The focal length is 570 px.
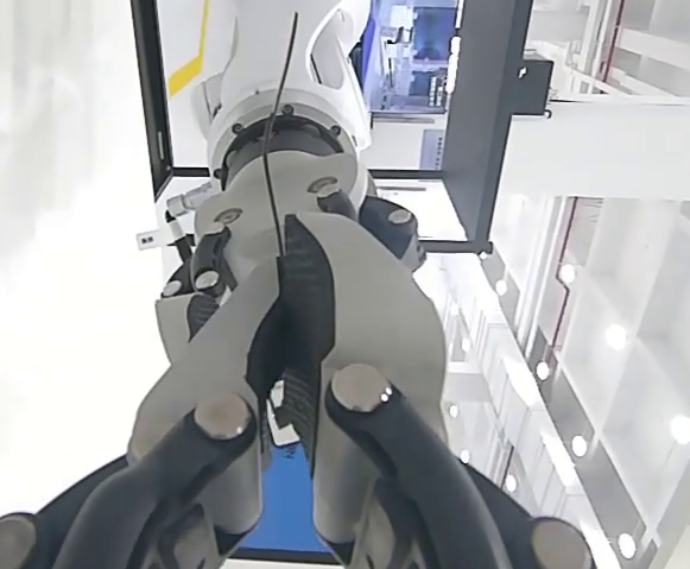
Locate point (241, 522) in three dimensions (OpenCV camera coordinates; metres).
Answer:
(-0.016, 0.035, 0.086)

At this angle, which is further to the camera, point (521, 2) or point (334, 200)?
point (521, 2)

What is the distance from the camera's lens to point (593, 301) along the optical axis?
3880 millimetres

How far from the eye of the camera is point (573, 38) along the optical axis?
3577 mm

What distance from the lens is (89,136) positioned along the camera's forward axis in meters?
0.405

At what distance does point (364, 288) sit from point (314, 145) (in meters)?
0.156

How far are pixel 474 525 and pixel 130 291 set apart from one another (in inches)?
19.26

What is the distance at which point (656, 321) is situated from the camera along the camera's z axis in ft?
11.024

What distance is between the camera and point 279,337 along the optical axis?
111 mm

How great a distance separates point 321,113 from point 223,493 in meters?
0.206

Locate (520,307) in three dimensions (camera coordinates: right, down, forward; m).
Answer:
(1.147, 0.195, 4.092)

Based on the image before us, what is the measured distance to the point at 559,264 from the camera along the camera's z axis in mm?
3988

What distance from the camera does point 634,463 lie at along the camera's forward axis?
3585 mm

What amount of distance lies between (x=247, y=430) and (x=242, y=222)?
0.130 meters

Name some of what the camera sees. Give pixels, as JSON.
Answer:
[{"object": "thin black zip tie", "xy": [268, 159]}]

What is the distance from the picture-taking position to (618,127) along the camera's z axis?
240.3cm
